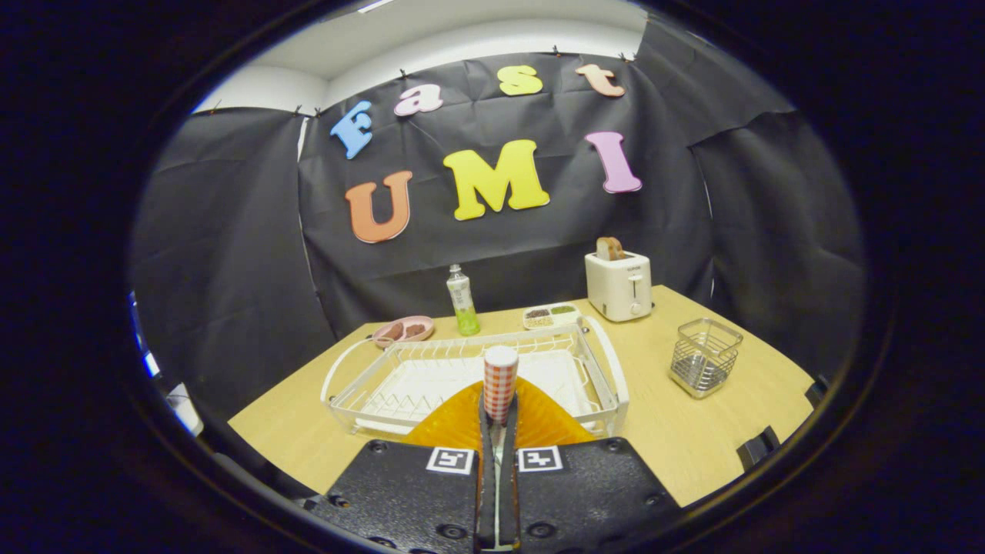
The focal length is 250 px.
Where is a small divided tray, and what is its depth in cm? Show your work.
Position in the image: (551, 315)
Endpoints: (523, 319), (579, 312)
Size in pixels = sqrt((579 - 523)**2 + (319 - 312)**2) = 56 px
Actual size ~ 16.8 cm
Depth = focal length * actual size / size in pixels = 250 * 16.8 / 56 = 75.0 cm
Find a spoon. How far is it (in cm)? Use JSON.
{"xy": [500, 382], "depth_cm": 9.4}
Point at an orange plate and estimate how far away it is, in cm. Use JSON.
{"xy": [462, 423], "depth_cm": 8.8}
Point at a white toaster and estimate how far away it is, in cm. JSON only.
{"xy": [619, 285], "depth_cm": 55.1}
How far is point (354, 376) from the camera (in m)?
0.458
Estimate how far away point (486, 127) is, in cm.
79.7
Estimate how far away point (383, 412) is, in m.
0.321
